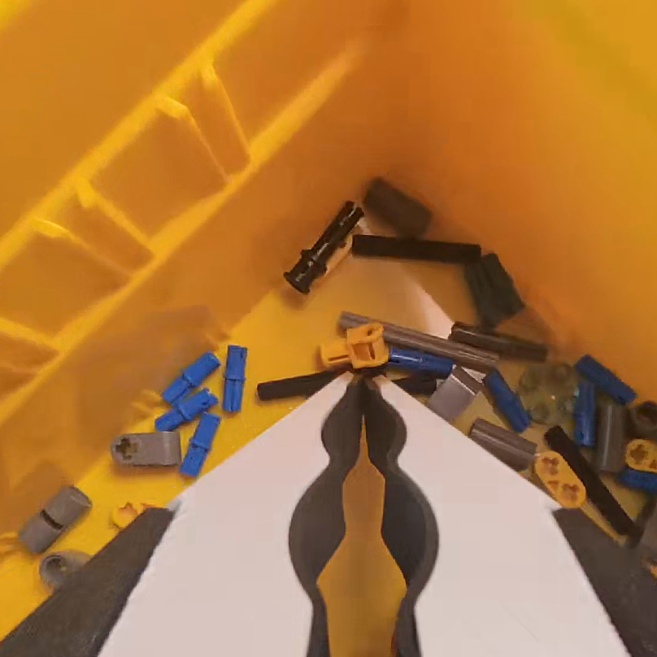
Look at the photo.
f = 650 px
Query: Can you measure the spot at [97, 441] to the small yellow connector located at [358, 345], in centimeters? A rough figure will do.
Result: approx. 6 centimetres
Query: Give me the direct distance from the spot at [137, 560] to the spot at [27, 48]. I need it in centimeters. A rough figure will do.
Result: approx. 6 centimetres
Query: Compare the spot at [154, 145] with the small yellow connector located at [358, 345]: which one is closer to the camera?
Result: the spot at [154, 145]
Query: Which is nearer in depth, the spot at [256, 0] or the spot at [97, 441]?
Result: the spot at [256, 0]
